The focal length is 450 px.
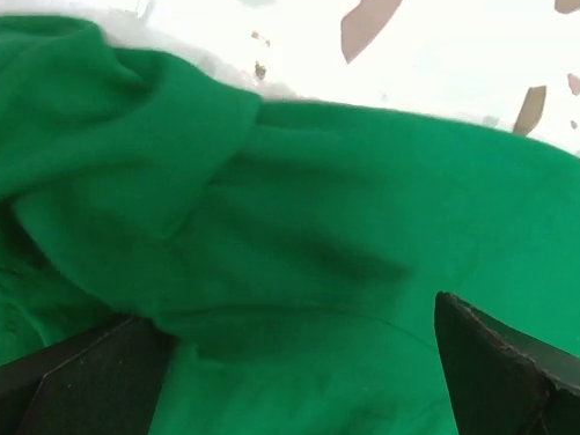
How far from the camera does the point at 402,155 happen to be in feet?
0.49

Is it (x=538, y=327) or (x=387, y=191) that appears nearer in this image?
(x=387, y=191)

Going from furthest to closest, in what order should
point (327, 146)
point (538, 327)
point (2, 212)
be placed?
point (538, 327), point (327, 146), point (2, 212)

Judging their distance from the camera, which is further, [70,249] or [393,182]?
[393,182]

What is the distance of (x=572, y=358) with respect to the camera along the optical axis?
85 mm

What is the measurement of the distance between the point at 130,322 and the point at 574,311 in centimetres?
18.6

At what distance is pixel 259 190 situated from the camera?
141mm

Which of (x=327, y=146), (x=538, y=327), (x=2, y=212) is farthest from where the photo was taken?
(x=538, y=327)

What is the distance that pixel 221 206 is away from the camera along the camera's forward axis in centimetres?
13.9

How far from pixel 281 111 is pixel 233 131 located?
18mm

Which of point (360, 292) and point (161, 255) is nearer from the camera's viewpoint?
point (161, 255)

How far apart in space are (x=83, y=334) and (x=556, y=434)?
9.9 cm

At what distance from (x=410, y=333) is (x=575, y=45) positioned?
0.411 ft

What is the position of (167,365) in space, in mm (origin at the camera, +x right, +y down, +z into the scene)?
(-39, 47, 145)

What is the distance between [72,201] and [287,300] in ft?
0.23

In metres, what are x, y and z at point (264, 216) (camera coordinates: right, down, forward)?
(-0.008, 0.000, 0.143)

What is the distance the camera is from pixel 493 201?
0.17m

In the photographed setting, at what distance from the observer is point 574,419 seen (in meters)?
0.06

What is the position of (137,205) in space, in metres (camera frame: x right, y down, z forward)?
(-0.041, -0.003, 0.126)

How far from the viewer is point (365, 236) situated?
151 millimetres

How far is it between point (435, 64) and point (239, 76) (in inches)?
2.63

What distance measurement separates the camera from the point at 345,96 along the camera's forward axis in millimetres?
147

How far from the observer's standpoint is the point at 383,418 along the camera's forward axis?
0.579 ft
